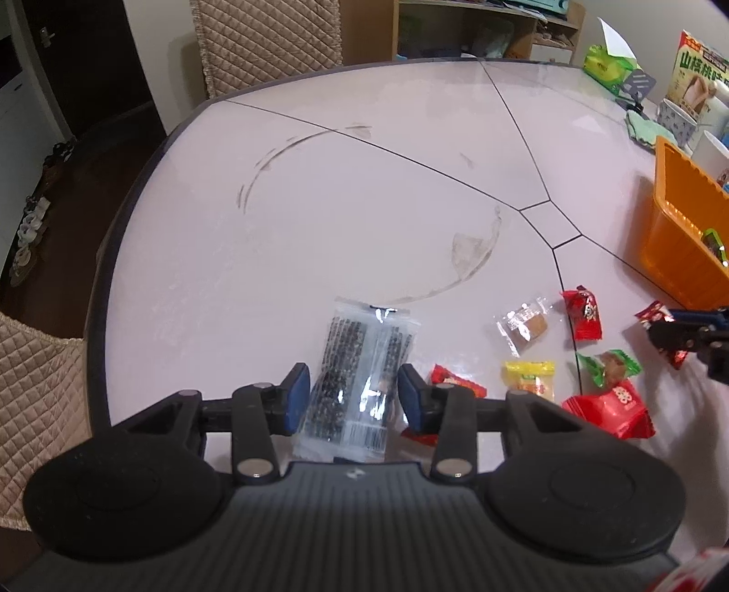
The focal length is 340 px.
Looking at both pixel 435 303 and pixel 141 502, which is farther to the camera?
pixel 435 303

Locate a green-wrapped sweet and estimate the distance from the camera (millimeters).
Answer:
(608, 367), 160 millimeters

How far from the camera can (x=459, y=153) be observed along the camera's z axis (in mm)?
303

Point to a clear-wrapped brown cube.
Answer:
[524, 324]

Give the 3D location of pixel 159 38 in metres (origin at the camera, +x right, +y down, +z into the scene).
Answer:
(-0.667, -0.850, 0.772)

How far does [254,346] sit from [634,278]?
307mm

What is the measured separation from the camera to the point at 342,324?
168mm

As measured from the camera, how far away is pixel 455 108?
1.180 ft

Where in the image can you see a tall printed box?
(697,73)

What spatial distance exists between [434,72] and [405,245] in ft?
1.192

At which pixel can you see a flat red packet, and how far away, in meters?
(611,410), 0.142 meters

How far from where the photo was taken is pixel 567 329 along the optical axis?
0.198 metres

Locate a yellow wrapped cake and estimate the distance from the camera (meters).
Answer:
[531,379], 0.169 meters

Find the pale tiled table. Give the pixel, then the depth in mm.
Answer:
[319, 205], 263 mm

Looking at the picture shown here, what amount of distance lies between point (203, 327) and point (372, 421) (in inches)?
5.00

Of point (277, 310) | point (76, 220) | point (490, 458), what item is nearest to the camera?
point (490, 458)

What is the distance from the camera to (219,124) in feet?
1.144

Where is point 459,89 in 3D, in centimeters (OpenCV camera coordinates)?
(14.1, -27.1, 39.3)

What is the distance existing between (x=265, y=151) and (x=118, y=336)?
8.55 inches

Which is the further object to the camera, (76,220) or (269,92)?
(76,220)

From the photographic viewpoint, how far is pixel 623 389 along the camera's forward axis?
0.496ft

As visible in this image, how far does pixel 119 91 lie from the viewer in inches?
70.61

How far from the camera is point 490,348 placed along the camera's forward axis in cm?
19.4
